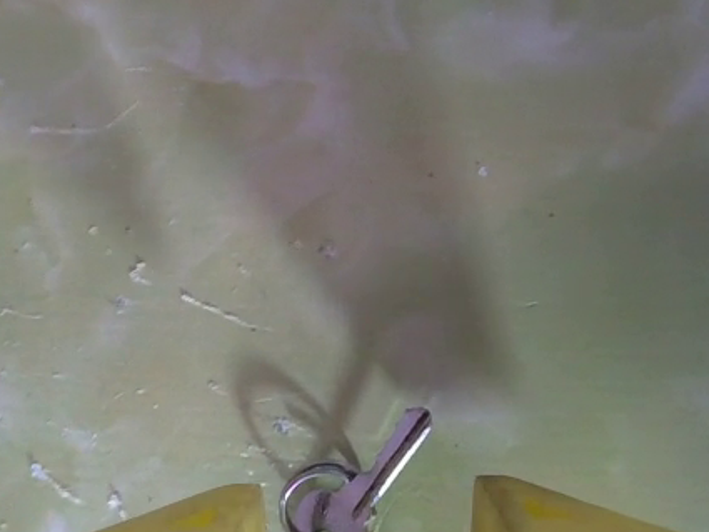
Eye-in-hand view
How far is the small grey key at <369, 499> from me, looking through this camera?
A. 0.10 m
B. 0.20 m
A
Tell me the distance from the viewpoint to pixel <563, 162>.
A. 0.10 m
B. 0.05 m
A
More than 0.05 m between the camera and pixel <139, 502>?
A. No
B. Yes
B
